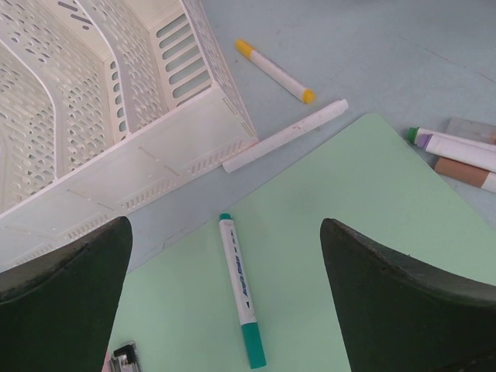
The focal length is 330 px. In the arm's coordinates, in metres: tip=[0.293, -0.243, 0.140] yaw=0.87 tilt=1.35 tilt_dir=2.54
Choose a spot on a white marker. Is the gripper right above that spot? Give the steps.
White marker: at (226, 224)
Spot straight below the gripper: (295, 276)
Offset right in the image ≈ -0.051 m
Offset up in the image ≈ 0.047 m
Image right, in the arm's axes = (cos(yaw), sin(yaw)) = (cos(0.87), sin(0.87)) = (0.645, 0.764)
Image up, in the arm's axes = (-sin(yaw), cos(yaw)) = (-0.764, 0.645)
Move = offset right × image right + offset up × image up = -0.051 × (0.645, 0.764) + 0.047 × (-0.764, 0.645) = (-0.069, -0.009) m
Goal = tip + move = (0.293, -0.243) + (-0.069, -0.009) = (0.224, -0.252) m
Length of the move = √((-0.069)² + (-0.009)²) = 0.070 m
Lined up (within 0.02 m)? 0.070 ≥ 0.02, so no
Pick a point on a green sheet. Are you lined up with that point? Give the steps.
Green sheet: at (363, 182)
Spot straight below the gripper: (295, 276)
Offset right in the image ≈ 0.062 m
Offset up in the image ≈ 0.066 m
Image right, in the arm's axes = (cos(yaw), sin(yaw)) = (cos(0.87), sin(0.87)) = (0.645, 0.764)
Image up, in the arm's axes = (-sin(yaw), cos(yaw)) = (-0.764, 0.645)
Move = offset right × image right + offset up × image up = 0.062 × (0.645, 0.764) + 0.066 × (-0.764, 0.645) = (-0.010, 0.090) m
Goal = tip + move = (0.293, -0.243) + (-0.010, 0.090) = (0.283, -0.153) m
Length of the move = √((-0.010)² + 0.090²) = 0.091 m
Lined up (within 0.02 m)? 0.091 ≥ 0.02, so no
